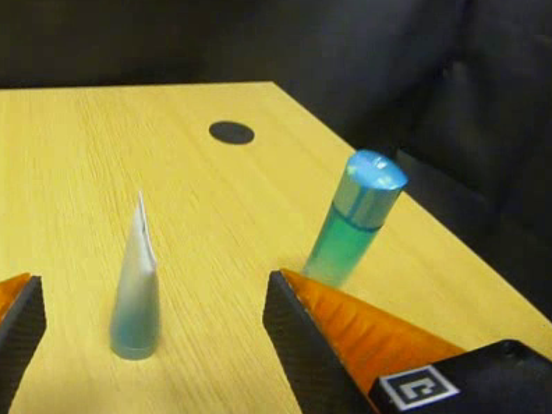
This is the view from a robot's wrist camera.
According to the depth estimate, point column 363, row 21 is 61.4 cm from the camera.
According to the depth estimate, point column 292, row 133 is 51.8 cm from the camera.
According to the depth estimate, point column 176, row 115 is 49.1 cm from the camera.
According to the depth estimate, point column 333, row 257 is 28.1 cm from the camera.
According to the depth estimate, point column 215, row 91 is 56.1 cm from the camera.
